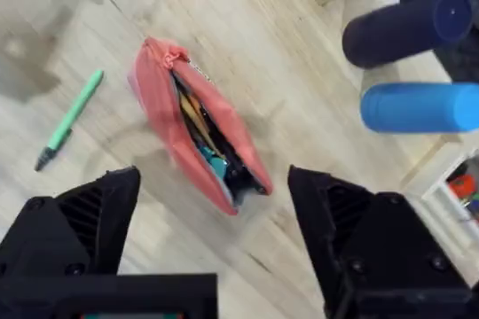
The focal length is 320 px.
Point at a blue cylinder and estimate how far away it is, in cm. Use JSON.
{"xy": [421, 105], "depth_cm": 38.7}
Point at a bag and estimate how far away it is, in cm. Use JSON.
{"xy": [200, 133], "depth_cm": 40.7}
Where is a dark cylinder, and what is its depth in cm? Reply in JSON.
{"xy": [404, 32], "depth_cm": 37.4}
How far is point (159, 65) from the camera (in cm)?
33.0
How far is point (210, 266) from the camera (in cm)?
46.9
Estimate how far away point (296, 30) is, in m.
0.45
